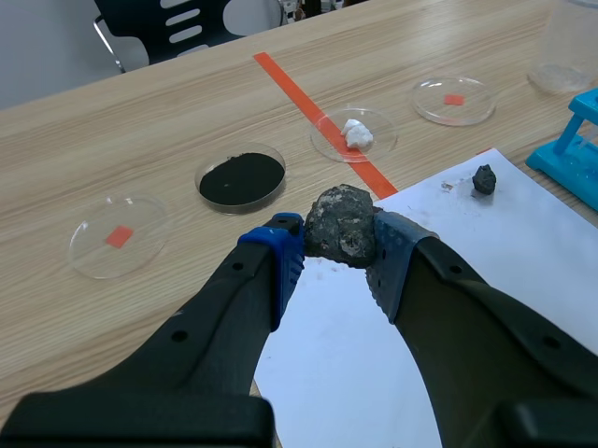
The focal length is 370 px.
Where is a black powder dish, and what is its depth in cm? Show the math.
Pixel: (244, 181)
Endpoints: (203, 199), (283, 159)
Size in pixels = sqrt((283 - 203)**2 + (199 - 159)**2) = 89 px
Real size ~ 9.0 cm
Distance = focal length * real size / size in pixels = 370 * 9.0 / 89 = 37.4 cm
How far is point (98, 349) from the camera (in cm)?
26.5
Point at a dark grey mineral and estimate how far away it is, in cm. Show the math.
Pixel: (339, 223)
Endpoints: (340, 186), (340, 261)
Size in pixels = 261 - 186 = 75 px
Real size ~ 2.9 cm
Distance = focal length * real size / size in pixels = 370 * 2.9 / 75 = 14.3 cm
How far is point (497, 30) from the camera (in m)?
0.518
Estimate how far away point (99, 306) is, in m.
0.287
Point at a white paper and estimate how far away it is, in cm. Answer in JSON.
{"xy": [337, 373], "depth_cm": 24.4}
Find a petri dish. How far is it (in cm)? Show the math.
Pixel: (451, 102)
Endpoints: (412, 101), (494, 101)
Size in pixels = 494 - 412 = 82 px
Real size ~ 9.3 cm
Distance = focal length * real size / size in pixels = 370 * 9.3 / 82 = 42.0 cm
